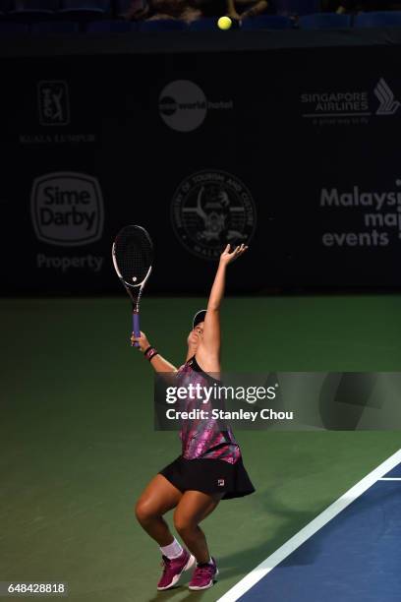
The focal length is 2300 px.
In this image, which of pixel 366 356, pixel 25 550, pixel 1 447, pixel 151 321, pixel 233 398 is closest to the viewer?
pixel 233 398

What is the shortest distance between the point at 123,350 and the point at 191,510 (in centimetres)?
1213

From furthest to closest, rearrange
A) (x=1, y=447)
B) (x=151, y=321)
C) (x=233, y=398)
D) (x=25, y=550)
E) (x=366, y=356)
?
(x=151, y=321)
(x=366, y=356)
(x=1, y=447)
(x=25, y=550)
(x=233, y=398)

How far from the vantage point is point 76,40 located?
28.0m

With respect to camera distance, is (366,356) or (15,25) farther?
(15,25)

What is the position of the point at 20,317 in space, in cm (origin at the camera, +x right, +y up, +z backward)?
(-212, -19, -2694)

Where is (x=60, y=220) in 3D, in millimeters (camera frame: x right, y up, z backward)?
(-1777, 1016, -29125)

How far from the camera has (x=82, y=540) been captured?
42.5 feet

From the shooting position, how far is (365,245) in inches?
1100

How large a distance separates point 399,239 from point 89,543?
15339 millimetres

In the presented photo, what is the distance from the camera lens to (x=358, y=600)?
1102 centimetres

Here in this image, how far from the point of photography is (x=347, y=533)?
42.2 ft

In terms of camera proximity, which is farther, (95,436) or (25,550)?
(95,436)

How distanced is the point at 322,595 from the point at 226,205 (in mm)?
17380

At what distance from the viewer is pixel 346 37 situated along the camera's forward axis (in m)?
27.0

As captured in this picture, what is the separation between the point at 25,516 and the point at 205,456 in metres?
3.06

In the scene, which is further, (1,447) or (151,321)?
(151,321)

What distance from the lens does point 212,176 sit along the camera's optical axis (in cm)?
2834

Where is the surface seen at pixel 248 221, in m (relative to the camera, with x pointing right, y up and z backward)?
(0.59, 0.98, -28.30)

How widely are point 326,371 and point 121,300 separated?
8510mm

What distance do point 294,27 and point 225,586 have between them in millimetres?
17136

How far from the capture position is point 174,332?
24.2m

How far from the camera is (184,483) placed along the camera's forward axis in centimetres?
1102
